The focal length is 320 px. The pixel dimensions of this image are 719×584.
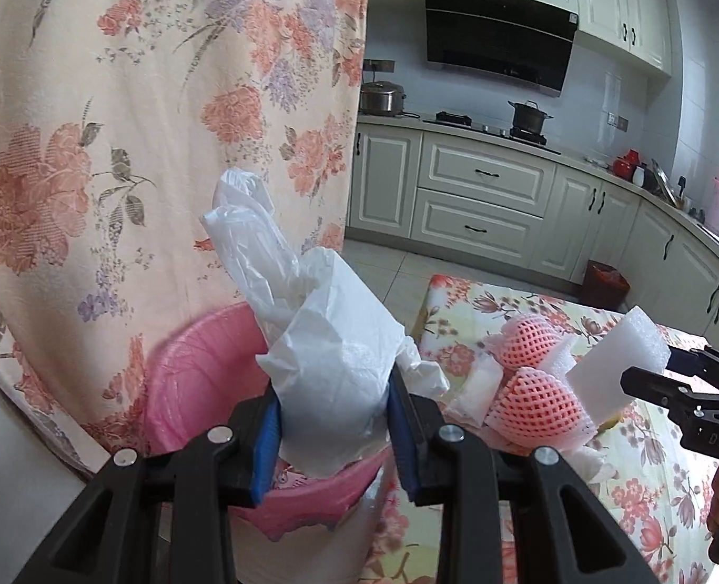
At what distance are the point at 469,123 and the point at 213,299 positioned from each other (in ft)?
5.874

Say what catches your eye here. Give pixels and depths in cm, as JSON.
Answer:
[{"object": "pink-lined bin", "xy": [196, 369], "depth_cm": 32.1}]

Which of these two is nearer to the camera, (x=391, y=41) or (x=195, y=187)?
(x=195, y=187)

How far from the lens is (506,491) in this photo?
6.3cm

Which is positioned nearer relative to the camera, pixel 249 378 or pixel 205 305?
pixel 205 305

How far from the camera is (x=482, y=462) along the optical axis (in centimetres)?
6.5

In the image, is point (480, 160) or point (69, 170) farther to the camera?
point (480, 160)

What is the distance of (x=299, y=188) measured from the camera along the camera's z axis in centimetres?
49.5

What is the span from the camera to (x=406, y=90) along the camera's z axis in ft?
6.113

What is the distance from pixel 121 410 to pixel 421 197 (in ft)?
5.714

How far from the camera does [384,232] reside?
1.926m

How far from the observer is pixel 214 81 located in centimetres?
25.4

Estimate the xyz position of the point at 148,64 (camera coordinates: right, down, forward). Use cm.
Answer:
(-17.5, -19.6, 18.1)

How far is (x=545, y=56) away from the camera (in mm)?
1303

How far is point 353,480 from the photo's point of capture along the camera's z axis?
0.658 ft

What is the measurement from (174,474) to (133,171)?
26.0 centimetres

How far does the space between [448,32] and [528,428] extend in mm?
2068

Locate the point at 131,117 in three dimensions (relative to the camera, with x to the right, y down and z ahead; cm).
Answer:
(-18.5, -14.6, 19.0)
